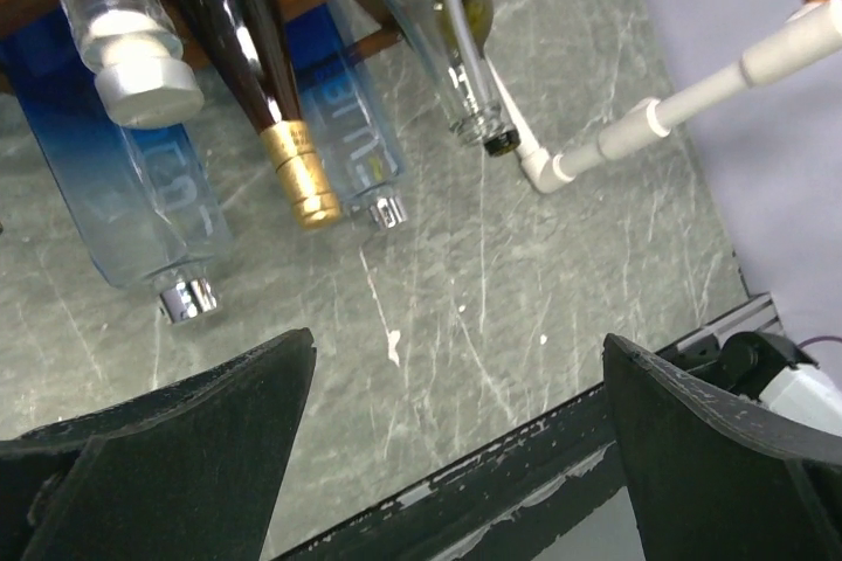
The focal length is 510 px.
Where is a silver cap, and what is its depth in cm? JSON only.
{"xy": [149, 92], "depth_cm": 17.8}
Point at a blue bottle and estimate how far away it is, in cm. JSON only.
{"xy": [136, 189], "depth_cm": 29.2}
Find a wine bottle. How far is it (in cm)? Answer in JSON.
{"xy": [235, 26], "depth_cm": 28.9}
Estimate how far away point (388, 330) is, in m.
0.464
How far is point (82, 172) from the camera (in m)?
0.293
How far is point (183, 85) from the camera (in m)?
0.184
